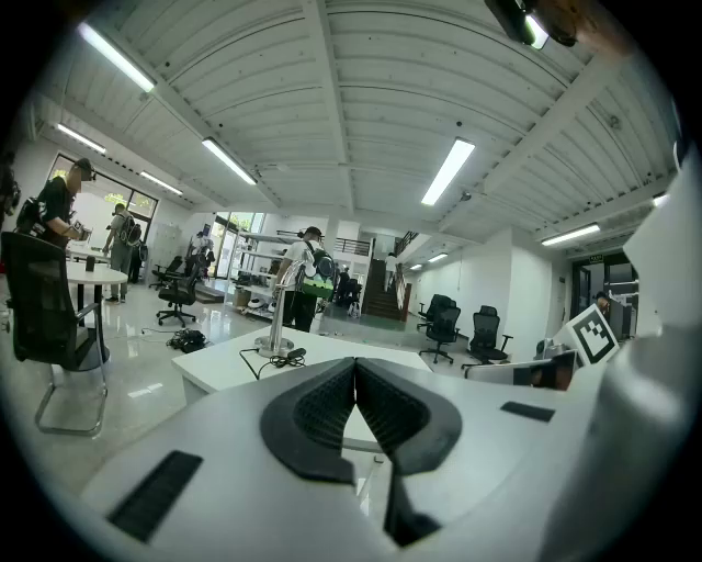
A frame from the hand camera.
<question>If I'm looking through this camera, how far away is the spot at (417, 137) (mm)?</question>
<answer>about 1438 millimeters</answer>
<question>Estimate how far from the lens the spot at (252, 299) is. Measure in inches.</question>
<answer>about 124.5 inches</answer>
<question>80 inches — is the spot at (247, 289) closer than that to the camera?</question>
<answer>no</answer>
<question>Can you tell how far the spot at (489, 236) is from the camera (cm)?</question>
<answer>about 294.6 centimeters</answer>
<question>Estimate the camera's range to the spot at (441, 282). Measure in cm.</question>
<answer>about 456.5 centimeters</answer>
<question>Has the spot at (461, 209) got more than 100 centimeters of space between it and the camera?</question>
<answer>yes</answer>
